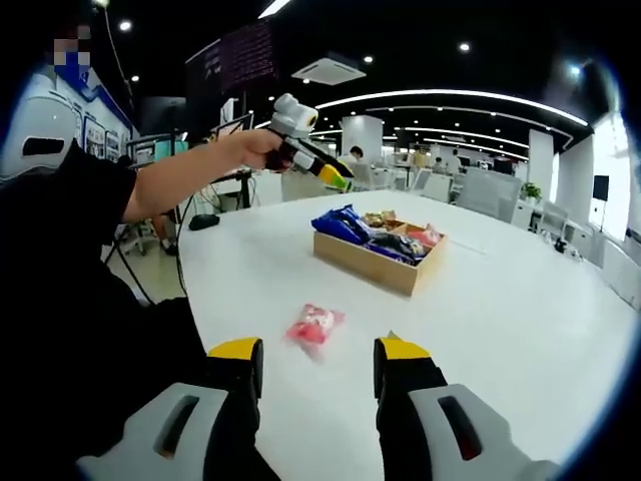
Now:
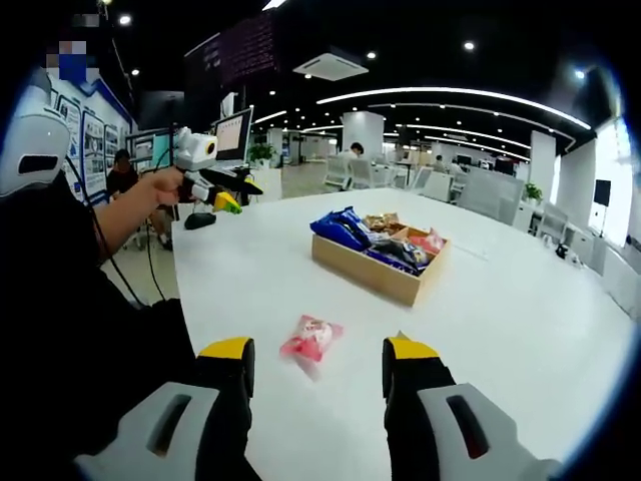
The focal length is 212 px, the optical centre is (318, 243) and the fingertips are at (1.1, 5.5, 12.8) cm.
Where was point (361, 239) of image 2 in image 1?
[360, 234]
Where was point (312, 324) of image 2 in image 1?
[315, 311]
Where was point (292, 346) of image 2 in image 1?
[297, 330]
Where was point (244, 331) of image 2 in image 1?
[252, 327]
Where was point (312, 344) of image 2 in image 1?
[316, 327]
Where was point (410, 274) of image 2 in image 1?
[407, 264]
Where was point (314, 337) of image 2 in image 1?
[318, 321]
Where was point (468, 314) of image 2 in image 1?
[466, 303]
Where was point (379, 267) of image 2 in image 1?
[378, 259]
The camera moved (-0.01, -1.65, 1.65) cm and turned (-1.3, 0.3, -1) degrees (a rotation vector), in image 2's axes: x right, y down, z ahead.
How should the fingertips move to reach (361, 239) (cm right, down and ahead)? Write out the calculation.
Match in image 1: (360, 234)
Lens distortion: small
Corrected for the turn = (360, 234) rotated by (1.3, -0.3, 1) degrees = (359, 230)
Parallax in y = 230 − 239 = -9 px, too small to triangulate
Depth by eye ≈ 35.3 cm
Right of the camera = (x − centre x) × depth / focal length = (361 − 318) × 35.3 / 212 = 7.2 cm
Down from the camera = (y − centre y) × depth / focal length = (239 − 243) × 35.3 / 212 = -0.7 cm
From the fingertips = (right, down, depth) − fingertips = (7.2, -0.7, 35.3) − (1.1, 5.5, 12.8) = (6.1, -6.2, 22.5) cm
If I closed now, would that point be between the fingertips? no
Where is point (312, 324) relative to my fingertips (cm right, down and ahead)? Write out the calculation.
Match in image 1: (315, 311)
Lens distortion: too large to triangulate
Depth by eye ≈ 21.4 cm
Right of the camera ≈ -0.7 cm
Down from the camera ≈ 8.7 cm
From the fingertips = (right, down, depth) − fingertips = (-0.7, 8.7, 21.4) − (1.1, 5.5, 12.8) = (-1.8, 3.2, 8.6) cm
If I closed now, would that point be between the fingertips? no
